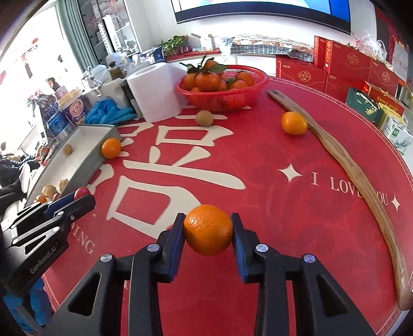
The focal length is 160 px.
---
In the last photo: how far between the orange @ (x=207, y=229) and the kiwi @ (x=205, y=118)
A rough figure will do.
Approximately 18 centimeters
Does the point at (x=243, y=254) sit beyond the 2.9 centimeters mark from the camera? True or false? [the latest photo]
True
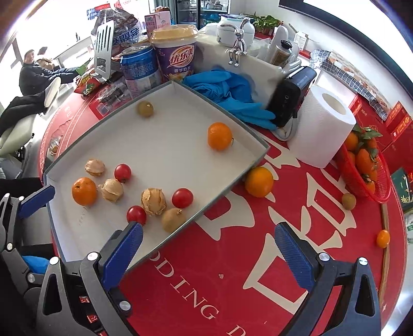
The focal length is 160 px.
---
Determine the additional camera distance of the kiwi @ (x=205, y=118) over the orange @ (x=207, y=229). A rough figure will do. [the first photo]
Approximately 13 centimeters
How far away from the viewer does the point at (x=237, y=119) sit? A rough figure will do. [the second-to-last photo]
Approximately 24 centimeters
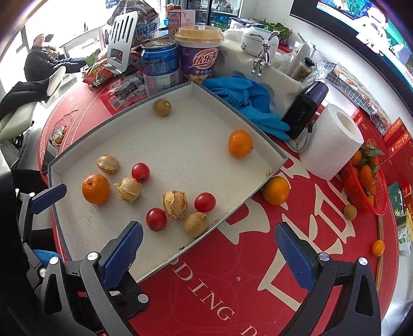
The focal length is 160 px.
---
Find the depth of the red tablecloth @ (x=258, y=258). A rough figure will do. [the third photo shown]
Approximately 16 centimeters
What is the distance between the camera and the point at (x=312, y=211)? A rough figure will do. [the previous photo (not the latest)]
Approximately 18 centimeters
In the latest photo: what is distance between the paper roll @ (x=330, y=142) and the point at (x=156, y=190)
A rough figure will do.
Approximately 24 centimeters
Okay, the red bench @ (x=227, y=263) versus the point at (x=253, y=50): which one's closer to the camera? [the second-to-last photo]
The red bench @ (x=227, y=263)
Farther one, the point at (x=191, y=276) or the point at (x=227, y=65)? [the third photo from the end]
The point at (x=227, y=65)
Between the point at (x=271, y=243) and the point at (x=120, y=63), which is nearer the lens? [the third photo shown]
The point at (x=271, y=243)
